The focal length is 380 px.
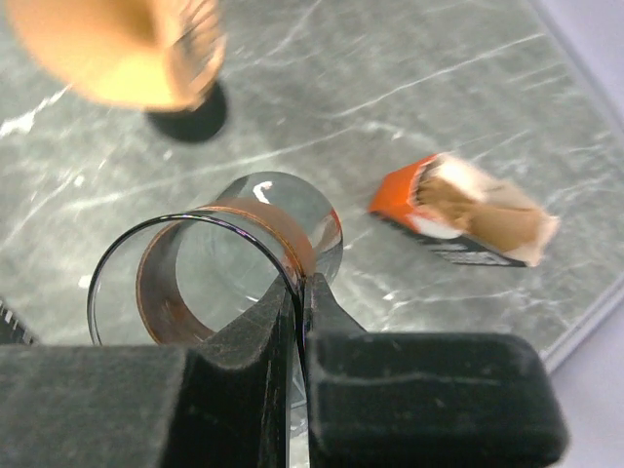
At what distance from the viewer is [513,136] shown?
19.47 inches

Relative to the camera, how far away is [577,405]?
47.1 cm

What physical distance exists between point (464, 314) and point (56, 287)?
1.526 feet

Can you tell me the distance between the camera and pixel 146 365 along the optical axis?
32 millimetres

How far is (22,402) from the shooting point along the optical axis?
0.031 metres

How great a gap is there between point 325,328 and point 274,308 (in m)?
0.019

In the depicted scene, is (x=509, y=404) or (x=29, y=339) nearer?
(x=509, y=404)

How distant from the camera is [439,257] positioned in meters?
0.472

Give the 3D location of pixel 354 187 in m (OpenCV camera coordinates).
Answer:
(0.042, -0.052, 0.456)

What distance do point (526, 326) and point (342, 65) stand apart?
15.83 inches

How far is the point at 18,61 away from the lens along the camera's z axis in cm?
39.6

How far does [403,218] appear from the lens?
0.397 meters

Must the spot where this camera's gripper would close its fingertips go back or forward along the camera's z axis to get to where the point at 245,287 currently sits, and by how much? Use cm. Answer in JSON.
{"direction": "forward", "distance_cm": 2.7}

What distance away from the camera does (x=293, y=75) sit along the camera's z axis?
17.58 inches

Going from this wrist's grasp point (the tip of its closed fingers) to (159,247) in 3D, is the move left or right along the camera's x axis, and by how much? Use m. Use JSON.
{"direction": "left", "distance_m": 0.062}

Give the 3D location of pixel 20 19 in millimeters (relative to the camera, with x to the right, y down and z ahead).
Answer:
(-149, -106, 191)

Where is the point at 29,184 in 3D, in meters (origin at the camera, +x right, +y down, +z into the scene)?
(-0.302, -0.048, 0.395)

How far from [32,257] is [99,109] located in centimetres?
17.1

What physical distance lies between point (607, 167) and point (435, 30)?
30.1 centimetres

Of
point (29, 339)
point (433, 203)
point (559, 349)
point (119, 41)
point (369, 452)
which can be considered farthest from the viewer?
point (559, 349)

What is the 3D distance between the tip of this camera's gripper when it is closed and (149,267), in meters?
0.066

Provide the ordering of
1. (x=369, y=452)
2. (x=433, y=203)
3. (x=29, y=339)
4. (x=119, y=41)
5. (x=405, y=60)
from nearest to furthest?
1. (x=369, y=452)
2. (x=119, y=41)
3. (x=433, y=203)
4. (x=29, y=339)
5. (x=405, y=60)

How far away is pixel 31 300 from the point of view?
39.2 cm

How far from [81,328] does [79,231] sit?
0.333 ft

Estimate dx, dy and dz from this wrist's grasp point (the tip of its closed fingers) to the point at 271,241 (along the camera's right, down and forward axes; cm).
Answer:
(-1.4, -1.3, -1.0)

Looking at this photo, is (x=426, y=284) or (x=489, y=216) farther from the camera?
(x=426, y=284)
